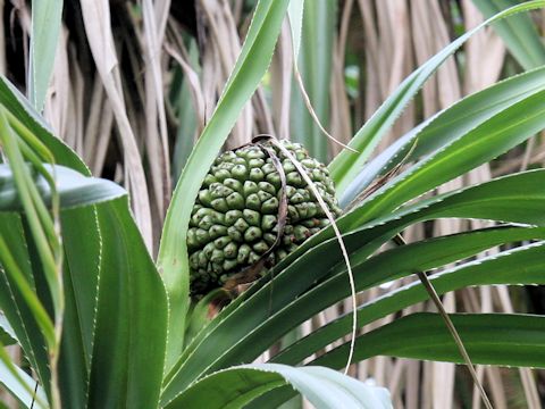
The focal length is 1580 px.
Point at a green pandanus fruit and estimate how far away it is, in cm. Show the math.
Position in the image: (254, 213)
Edges: (190, 278), (312, 158)
Size in pixels = √((312 − 190)² + (278 − 158)²) = 171 px
Actual size ≈ 18.5 cm
Distance from the camera = focal length × actual size ÷ size in pixels = 1580 × 18.5 ÷ 171 = 170.9 cm
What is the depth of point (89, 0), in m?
2.059
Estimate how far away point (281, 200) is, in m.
1.685
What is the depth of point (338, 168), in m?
1.827
